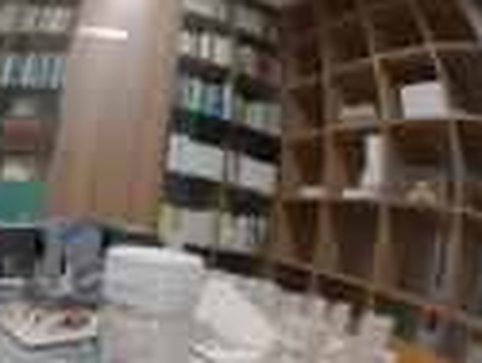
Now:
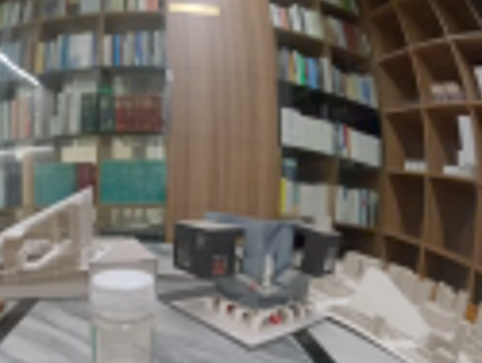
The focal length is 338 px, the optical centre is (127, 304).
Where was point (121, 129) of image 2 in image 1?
[7, 148]
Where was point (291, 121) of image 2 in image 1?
[179, 147]
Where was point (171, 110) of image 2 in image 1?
[57, 131]
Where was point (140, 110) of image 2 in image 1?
[27, 130]
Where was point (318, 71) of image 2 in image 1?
[217, 98]
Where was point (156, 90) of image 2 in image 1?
[48, 112]
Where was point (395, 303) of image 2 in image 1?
[237, 312]
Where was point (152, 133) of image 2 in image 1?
[34, 154]
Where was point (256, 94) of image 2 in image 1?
[146, 119]
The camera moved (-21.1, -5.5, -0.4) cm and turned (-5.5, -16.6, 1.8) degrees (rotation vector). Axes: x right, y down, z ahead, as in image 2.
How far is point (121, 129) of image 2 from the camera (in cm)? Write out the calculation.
In image 1: (7, 148)
Lens distortion: too large to triangulate
Estimated depth: about 197.7 cm
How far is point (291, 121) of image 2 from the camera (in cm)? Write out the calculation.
In image 1: (179, 147)
Lens distortion: too large to triangulate
Estimated depth: about 184.4 cm
